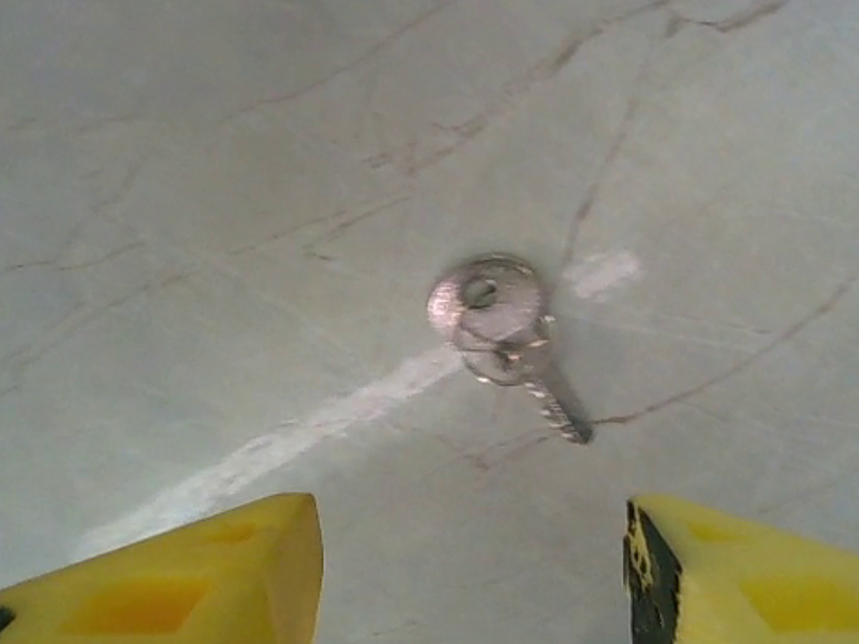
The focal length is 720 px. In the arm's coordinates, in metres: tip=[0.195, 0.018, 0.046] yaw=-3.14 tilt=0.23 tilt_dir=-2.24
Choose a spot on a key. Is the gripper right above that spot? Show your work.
Key: pixel (498, 317)
Going straight down, the gripper lands at: (440, 396)
Error right in the picture ≈ 0.010 m
Error up in the picture ≈ 0.014 m
Picture right, in the arm's axes = (cos(yaw), sin(yaw)) = (cos(-3.14), sin(-3.14)) = (-1.000, -0.002)
Picture up, in the arm's axes = (-sin(yaw), cos(yaw)) = (0.002, -1.000)
Move = error right * picture right + error up * picture up = 0.010 * (-1.000, -0.002) + 0.014 * (0.002, -1.000) = (-0.010, -0.014) m
New position = tip + move = (0.195, 0.018) + (-0.010, -0.014) = (0.185, 0.004) m
Distance to move = sqrt((-0.010)^2 + (-0.014)^2) = 0.017 m
Lined up (within 0.02 m)? 0.017 < 0.02, so yes
